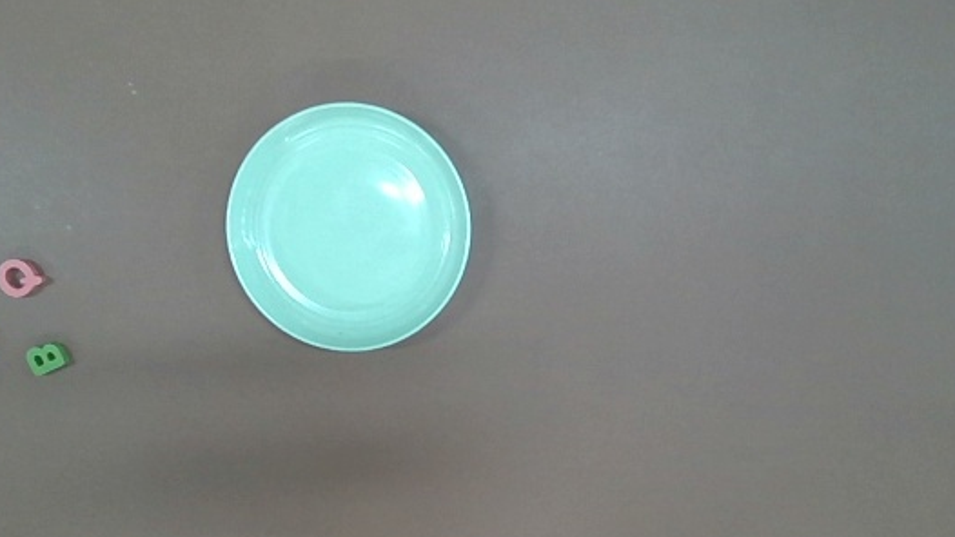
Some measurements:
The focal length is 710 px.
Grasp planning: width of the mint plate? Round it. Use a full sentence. The mint plate measures 20 cm across.
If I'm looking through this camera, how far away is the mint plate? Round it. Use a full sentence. The mint plate is at a depth of 59 cm.
